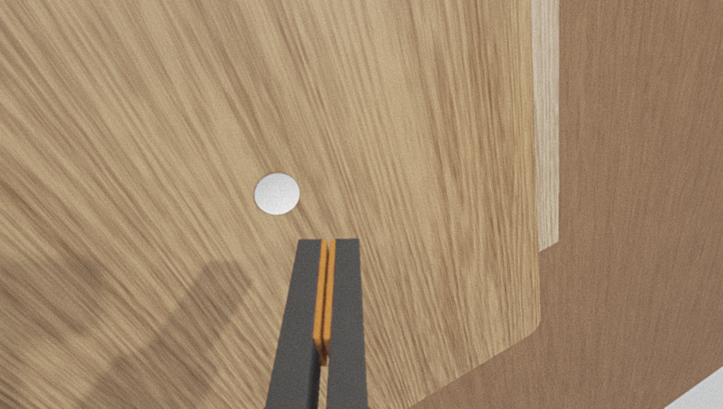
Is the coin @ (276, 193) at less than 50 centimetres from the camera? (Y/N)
Y
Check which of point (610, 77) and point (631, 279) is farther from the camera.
point (631, 279)
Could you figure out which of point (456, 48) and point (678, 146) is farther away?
point (678, 146)
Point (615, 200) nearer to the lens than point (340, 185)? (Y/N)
N
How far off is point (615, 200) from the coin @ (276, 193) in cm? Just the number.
219.7
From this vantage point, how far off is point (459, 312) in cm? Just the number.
30.3
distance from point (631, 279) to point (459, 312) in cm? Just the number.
264.5
